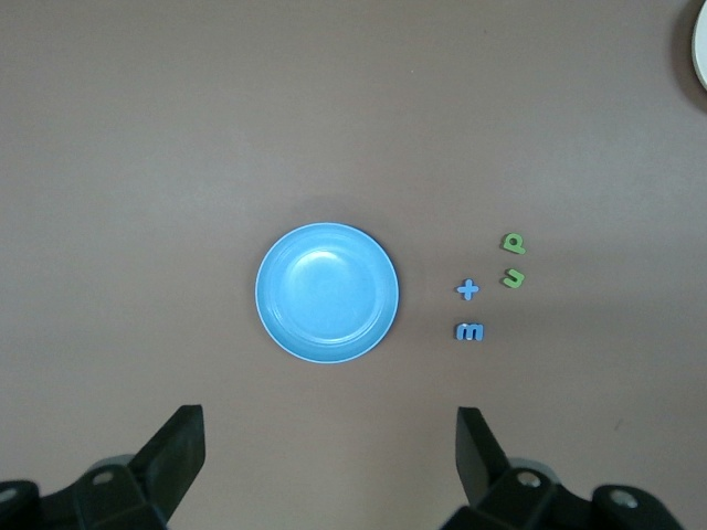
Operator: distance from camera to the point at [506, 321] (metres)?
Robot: 0.622 m
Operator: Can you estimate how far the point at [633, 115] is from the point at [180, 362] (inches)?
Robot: 29.0 in
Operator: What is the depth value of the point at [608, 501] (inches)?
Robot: 3.8 in
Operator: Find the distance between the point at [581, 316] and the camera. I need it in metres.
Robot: 0.620 m
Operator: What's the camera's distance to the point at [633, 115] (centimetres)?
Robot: 58.7 cm
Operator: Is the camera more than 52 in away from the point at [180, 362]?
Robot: no
